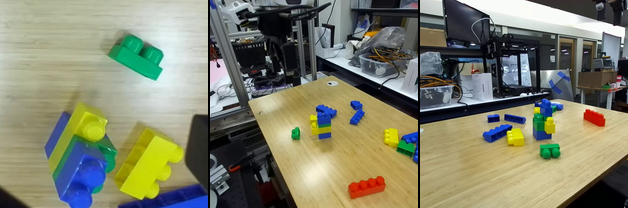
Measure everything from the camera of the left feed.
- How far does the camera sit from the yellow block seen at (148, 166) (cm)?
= 62.1
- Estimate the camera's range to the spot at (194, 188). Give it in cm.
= 68.2
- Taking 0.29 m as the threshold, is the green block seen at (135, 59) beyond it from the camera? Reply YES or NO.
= YES
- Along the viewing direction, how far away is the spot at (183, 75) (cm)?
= 62.2
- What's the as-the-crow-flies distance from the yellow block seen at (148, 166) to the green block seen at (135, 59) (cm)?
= 15.7
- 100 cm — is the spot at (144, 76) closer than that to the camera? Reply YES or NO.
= YES
